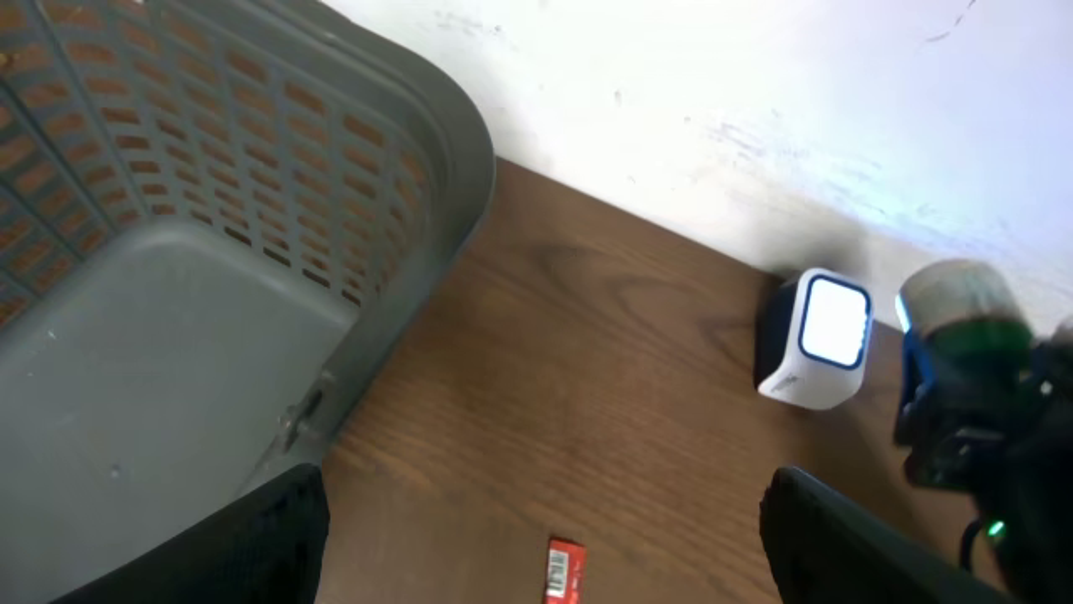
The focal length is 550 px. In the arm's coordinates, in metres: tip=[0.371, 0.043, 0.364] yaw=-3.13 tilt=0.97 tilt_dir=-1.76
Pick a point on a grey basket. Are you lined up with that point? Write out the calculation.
Grey basket: at (232, 136)
Going straight down, the gripper lands at: (398, 564)
Error right in the picture ~ -0.150 m
Error up in the picture ~ 0.250 m
Picture right, in the arm's axes = (cos(yaw), sin(yaw)) = (cos(-3.13), sin(-3.13)) = (-1.000, -0.012)
Picture up, in the arm's axes = (-sin(yaw), cos(yaw)) = (0.012, -1.000)
Move = error right * picture right + error up * picture up = -0.150 * (-1.000, -0.012) + 0.250 * (0.012, -1.000) = (0.153, -0.248) m
New position = tip + move = (0.371, 0.043) + (0.153, -0.248) = (0.524, -0.205) m
Distance to move = sqrt(0.153**2 + (-0.248)**2) = 0.291 m
Lined up (within 0.02 m)? 0.291 >= 0.02, so no
